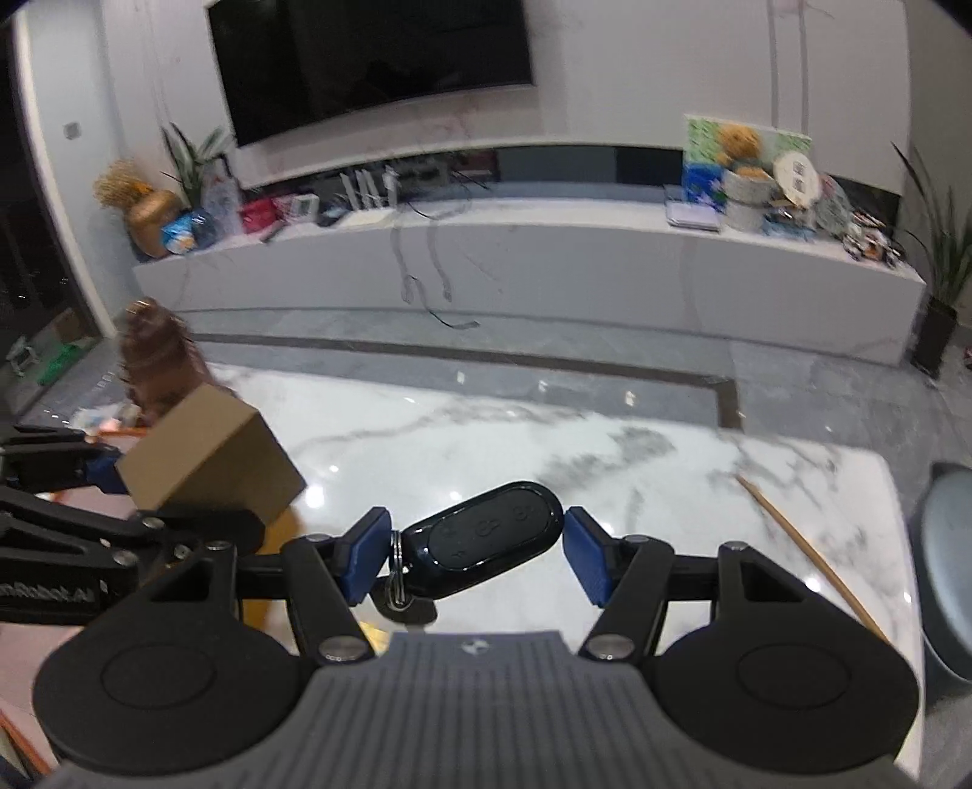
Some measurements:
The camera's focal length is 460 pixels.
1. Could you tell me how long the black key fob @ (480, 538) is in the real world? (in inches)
About 2.1 in.
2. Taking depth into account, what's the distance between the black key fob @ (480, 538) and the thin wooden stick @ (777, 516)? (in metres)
About 0.299 m.
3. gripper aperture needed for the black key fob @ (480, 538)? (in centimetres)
About 2.6 cm.
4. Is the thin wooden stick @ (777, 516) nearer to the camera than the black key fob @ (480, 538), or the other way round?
The black key fob.
